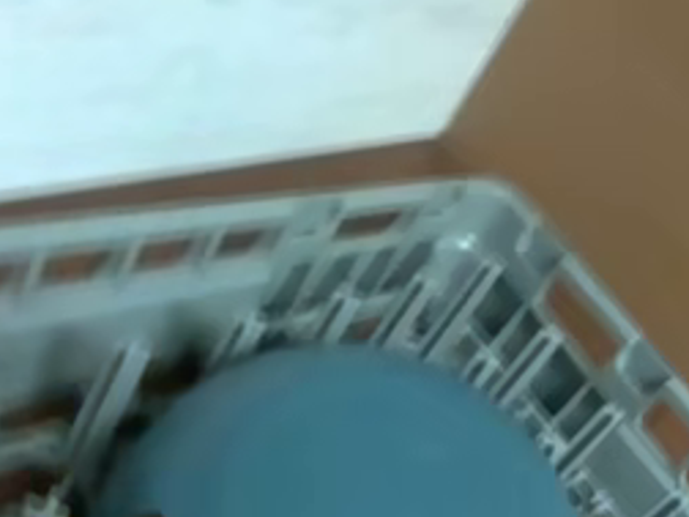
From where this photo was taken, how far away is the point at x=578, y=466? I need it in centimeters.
51.9 cm.
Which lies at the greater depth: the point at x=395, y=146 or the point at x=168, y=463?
The point at x=395, y=146.
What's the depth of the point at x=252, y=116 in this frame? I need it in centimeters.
59.6 cm.
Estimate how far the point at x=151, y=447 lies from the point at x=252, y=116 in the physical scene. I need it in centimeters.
29.6 cm.
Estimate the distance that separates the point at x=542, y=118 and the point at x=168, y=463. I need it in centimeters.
45.9 cm.
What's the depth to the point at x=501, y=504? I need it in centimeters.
34.8 cm.
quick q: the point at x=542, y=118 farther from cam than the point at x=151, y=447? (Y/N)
Y.
